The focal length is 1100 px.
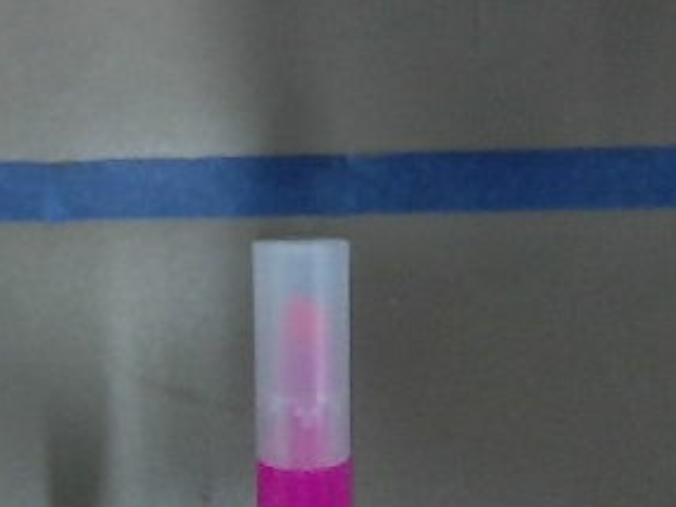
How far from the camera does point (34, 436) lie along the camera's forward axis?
182 mm

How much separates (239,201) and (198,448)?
4.2 cm

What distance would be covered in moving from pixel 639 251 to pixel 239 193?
0.066 m

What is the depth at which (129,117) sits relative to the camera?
0.590 feet

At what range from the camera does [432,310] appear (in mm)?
185

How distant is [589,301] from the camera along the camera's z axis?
0.611ft

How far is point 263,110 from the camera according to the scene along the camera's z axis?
0.594 feet

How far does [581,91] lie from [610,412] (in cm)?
5.3

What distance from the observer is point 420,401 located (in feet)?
0.610

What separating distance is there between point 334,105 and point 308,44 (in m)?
0.011

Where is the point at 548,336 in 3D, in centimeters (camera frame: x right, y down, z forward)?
(3.5, 1.4, 18.6)

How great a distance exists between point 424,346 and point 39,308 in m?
0.065

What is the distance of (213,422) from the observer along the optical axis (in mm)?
184

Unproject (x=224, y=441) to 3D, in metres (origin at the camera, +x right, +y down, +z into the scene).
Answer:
(-0.019, 0.032, 0.184)

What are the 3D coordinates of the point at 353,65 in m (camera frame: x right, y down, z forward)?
(0.002, -0.031, 0.182)

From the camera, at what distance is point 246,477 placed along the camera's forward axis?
185 mm

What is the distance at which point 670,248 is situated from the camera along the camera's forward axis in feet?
0.612

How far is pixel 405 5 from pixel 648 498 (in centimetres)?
9.2
